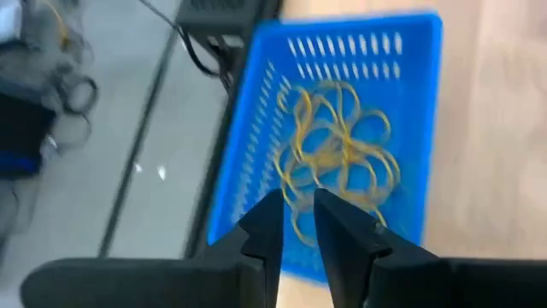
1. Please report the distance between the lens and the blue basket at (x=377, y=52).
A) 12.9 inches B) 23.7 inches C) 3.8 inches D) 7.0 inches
D) 7.0 inches
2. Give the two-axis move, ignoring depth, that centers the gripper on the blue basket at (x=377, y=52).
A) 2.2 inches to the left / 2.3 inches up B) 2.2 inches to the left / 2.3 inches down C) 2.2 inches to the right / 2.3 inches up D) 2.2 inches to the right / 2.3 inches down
C) 2.2 inches to the right / 2.3 inches up
